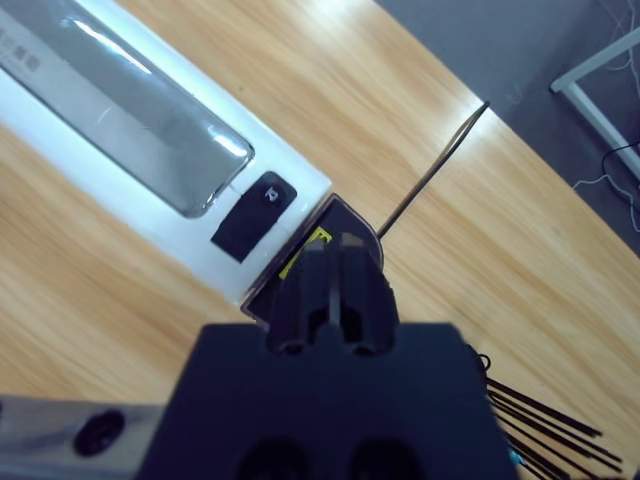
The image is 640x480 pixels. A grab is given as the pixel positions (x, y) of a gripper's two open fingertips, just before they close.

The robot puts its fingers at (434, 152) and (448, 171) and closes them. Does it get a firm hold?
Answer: Yes

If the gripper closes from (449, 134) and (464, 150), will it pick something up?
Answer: Yes

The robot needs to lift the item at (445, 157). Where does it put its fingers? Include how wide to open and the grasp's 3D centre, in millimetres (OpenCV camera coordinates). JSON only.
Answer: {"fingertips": [[442, 142], [458, 160]], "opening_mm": 34, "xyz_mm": [173, -145, 421]}

